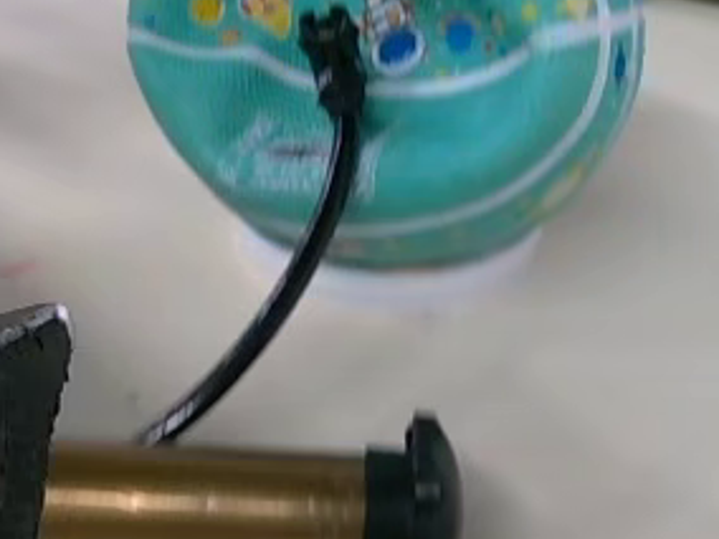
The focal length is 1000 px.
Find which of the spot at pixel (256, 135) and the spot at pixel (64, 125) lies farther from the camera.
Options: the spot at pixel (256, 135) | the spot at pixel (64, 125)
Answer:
the spot at pixel (64, 125)
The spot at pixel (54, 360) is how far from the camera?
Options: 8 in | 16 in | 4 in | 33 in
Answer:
4 in
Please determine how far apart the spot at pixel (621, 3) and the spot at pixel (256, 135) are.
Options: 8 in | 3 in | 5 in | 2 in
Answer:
5 in
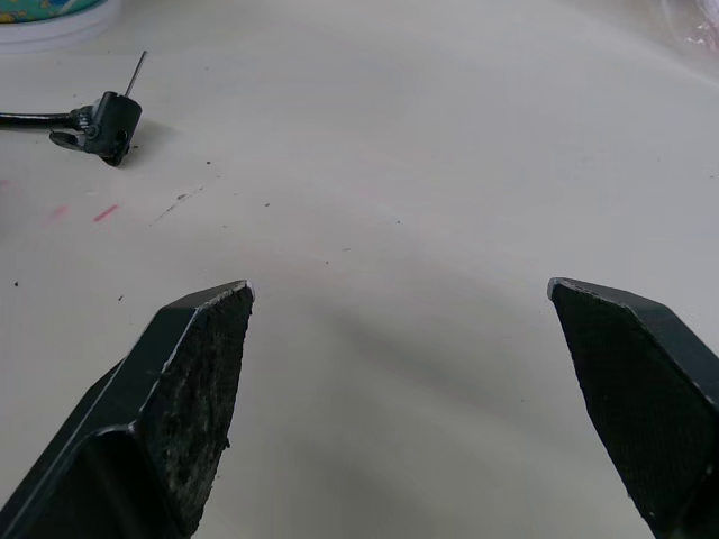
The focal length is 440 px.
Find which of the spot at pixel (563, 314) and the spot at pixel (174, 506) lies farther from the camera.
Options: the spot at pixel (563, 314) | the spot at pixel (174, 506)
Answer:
the spot at pixel (563, 314)
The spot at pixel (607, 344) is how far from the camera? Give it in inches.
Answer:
3 in.
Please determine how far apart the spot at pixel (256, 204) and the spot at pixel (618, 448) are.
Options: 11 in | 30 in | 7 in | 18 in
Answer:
7 in
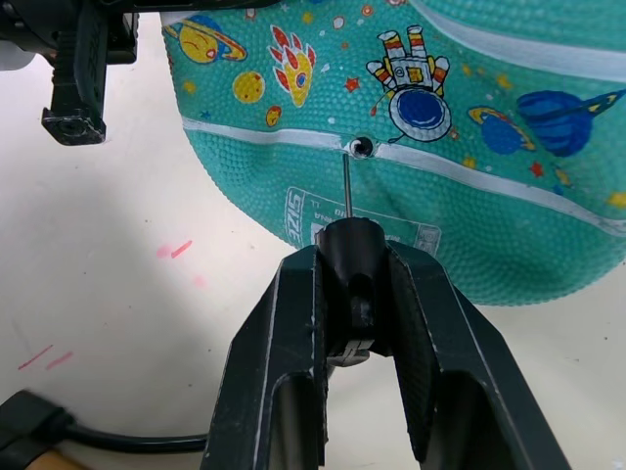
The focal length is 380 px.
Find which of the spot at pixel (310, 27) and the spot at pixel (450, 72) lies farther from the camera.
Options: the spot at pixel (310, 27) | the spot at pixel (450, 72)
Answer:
the spot at pixel (310, 27)
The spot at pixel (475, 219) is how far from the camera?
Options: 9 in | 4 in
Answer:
4 in
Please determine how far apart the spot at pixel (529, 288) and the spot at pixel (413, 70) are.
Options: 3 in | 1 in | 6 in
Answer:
3 in
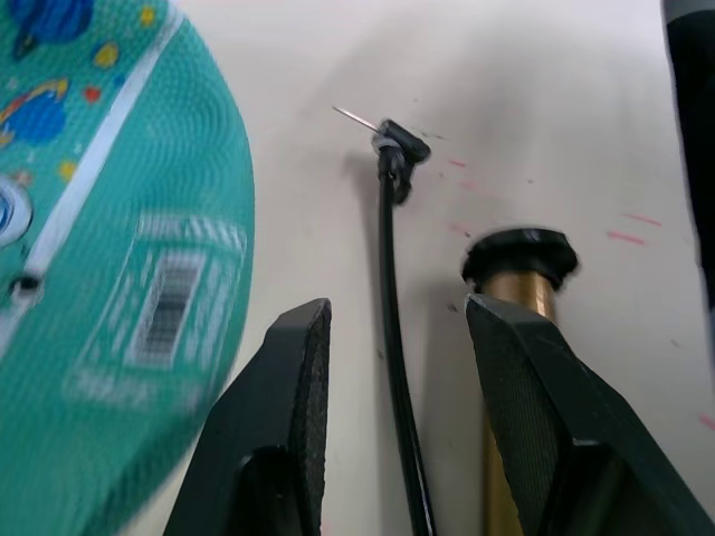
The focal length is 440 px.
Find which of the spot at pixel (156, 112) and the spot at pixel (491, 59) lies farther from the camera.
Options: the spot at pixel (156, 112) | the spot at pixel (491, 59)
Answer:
the spot at pixel (491, 59)
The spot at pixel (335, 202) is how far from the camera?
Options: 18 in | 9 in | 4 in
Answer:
9 in
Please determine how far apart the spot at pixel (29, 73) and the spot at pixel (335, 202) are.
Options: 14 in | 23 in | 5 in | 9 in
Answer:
5 in
